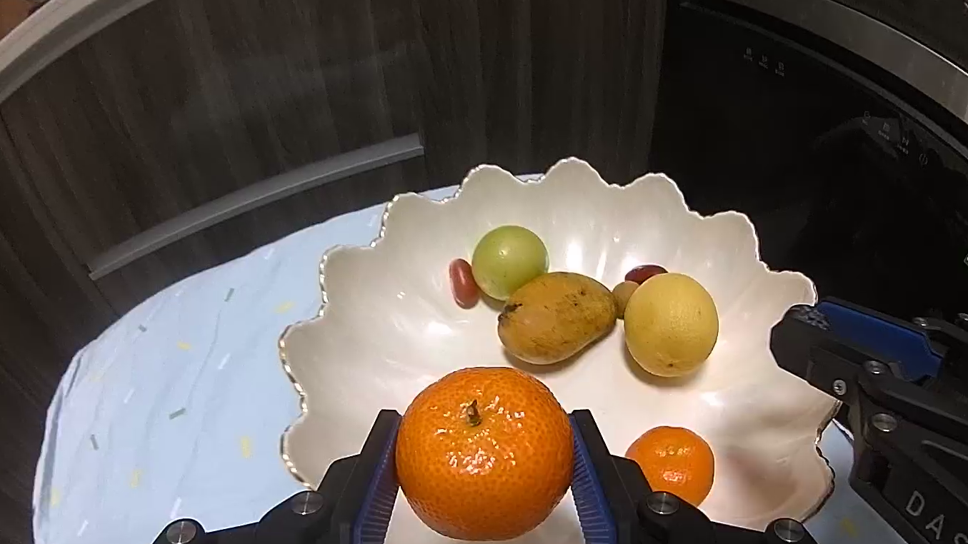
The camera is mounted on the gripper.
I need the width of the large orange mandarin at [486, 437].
approx. 43 mm

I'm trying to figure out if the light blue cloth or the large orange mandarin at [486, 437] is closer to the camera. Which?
the large orange mandarin

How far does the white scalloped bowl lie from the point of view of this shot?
approx. 264 mm

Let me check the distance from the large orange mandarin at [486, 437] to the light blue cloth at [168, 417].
approx. 277 mm

